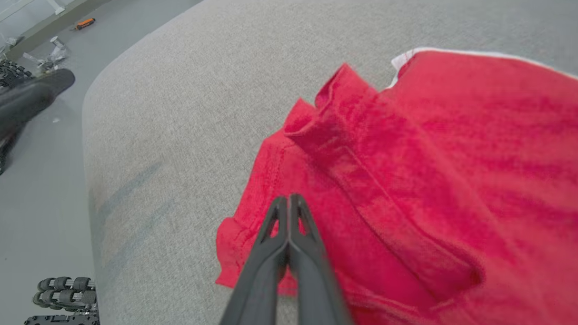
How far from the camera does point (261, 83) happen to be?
0.727 ft

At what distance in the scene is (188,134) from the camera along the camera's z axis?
0.705 feet

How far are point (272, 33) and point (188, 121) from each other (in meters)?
0.128

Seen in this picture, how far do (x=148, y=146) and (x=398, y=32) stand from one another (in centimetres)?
23.8

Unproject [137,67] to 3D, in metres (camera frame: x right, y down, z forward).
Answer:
(-0.193, -0.121, 0.319)

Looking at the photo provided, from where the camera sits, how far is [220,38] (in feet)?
0.953

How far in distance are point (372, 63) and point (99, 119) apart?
0.297m

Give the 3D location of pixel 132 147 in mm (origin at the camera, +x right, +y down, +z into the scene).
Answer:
(-143, -14, 233)

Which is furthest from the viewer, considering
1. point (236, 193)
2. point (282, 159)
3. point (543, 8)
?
point (543, 8)

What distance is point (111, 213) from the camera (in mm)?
204

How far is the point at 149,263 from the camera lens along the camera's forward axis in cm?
16.6

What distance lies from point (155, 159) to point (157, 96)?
86mm

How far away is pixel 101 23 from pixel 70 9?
0.757ft

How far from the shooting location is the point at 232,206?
16.5cm

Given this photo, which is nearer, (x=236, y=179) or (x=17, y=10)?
(x=236, y=179)

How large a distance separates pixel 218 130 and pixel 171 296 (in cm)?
11.9

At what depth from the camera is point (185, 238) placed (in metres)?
0.165

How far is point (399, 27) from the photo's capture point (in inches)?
8.79

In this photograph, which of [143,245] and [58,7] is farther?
[58,7]

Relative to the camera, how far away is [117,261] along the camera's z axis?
178 mm

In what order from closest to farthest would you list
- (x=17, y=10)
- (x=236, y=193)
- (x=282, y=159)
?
(x=282, y=159), (x=236, y=193), (x=17, y=10)

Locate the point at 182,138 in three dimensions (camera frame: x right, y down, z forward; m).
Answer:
(-0.089, -0.020, 0.214)

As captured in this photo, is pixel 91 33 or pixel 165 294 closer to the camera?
pixel 165 294
